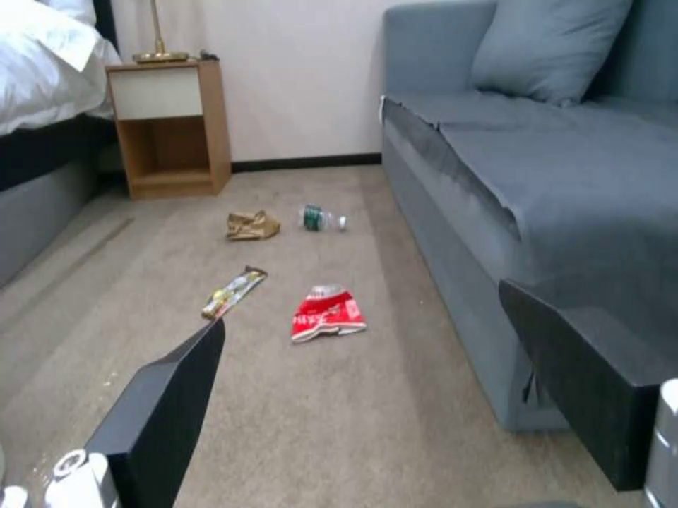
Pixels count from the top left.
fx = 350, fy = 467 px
Looking through the camera, pixel column 379, row 63 is about 172.5 centimeters away.
Of pixel column 270, row 487 and pixel column 628, row 61, the one nearer the lens is pixel column 270, row 487.
A string stretched from pixel column 270, row 487 to pixel column 628, row 61 would measure 126.3 centimeters.
Seen from the camera, pixel column 357, row 21 lies at a depth of 166.8 centimeters.
Of pixel column 297, row 145 and pixel column 674, row 86, the one with the larger depth is pixel column 297, row 145.
Relative to the camera, pixel column 19, row 66 sits at a depth of 102.3 centimeters.
